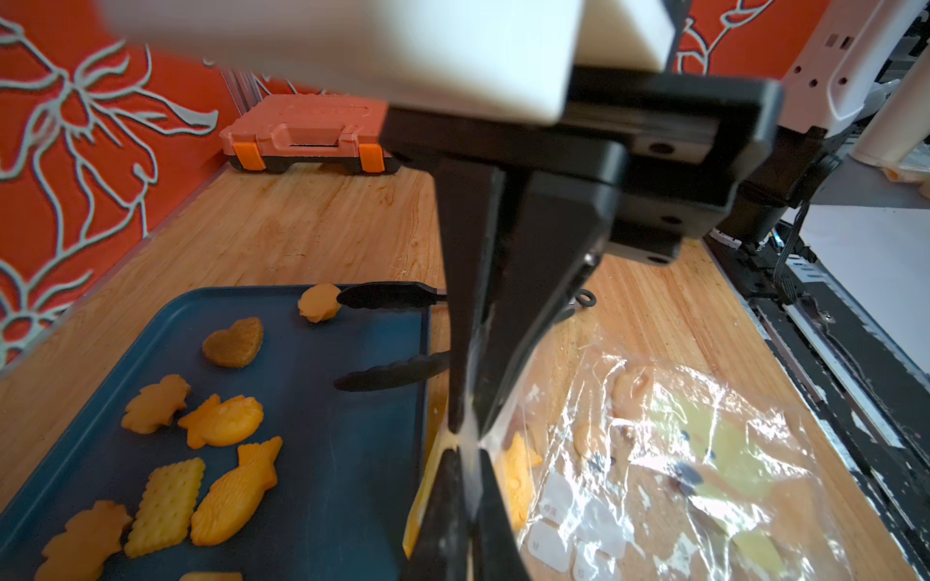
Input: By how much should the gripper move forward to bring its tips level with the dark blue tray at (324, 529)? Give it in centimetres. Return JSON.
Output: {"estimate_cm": 5.9}
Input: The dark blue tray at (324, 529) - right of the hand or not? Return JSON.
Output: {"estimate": false}
